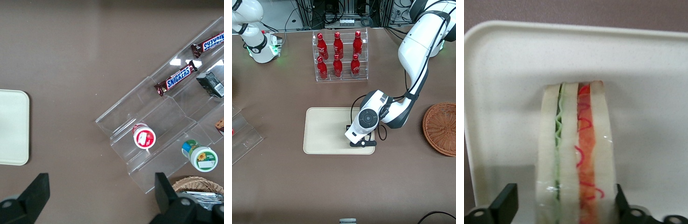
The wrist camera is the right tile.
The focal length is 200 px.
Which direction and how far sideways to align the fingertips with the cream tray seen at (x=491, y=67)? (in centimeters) left: 5.8 centimeters
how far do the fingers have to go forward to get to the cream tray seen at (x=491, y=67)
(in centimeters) 1.0 centimeters
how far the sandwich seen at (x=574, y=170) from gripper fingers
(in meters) 0.048 meters
